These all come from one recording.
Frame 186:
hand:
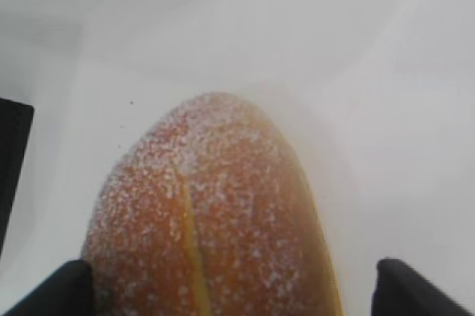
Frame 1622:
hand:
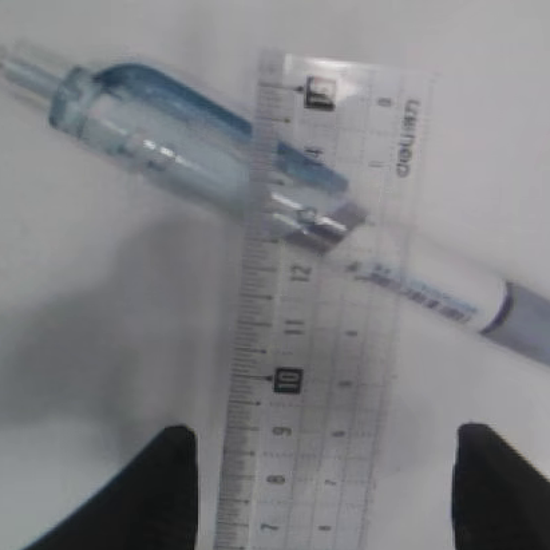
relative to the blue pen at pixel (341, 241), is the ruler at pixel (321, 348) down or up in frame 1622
down

